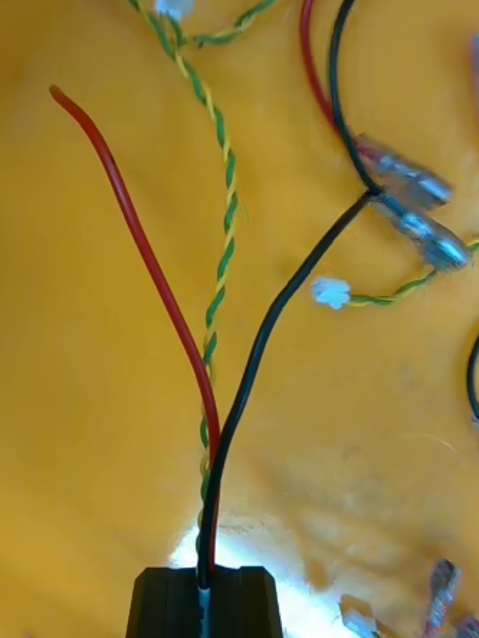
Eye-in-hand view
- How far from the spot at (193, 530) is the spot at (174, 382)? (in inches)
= 1.8
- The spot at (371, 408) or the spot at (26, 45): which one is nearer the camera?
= spot at (26, 45)
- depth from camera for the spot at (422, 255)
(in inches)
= 4.9
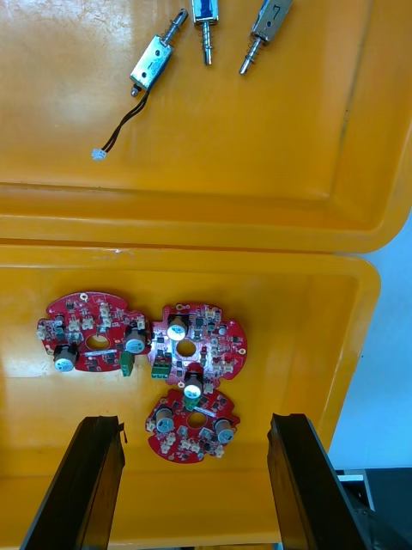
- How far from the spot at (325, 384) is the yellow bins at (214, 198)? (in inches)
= 6.7
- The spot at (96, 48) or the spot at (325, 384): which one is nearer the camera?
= spot at (96, 48)
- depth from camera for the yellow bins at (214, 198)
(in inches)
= 10.0
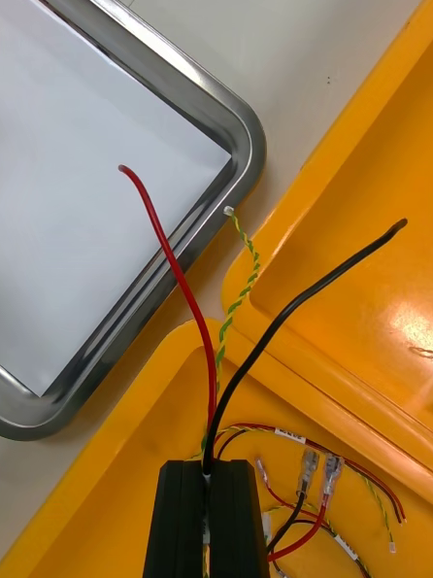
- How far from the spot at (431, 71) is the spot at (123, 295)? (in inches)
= 10.5
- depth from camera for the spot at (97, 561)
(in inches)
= 10.7
